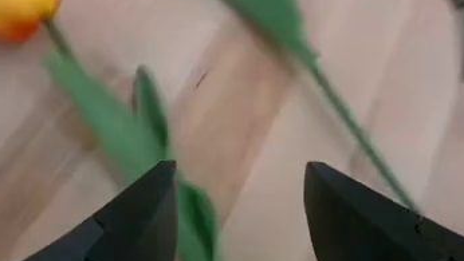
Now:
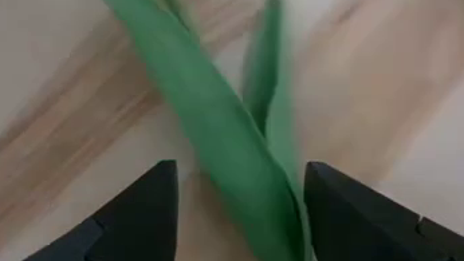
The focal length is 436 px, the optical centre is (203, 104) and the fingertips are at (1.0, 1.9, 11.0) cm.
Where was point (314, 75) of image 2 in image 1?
[186, 124]
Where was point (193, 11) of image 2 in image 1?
[106, 88]
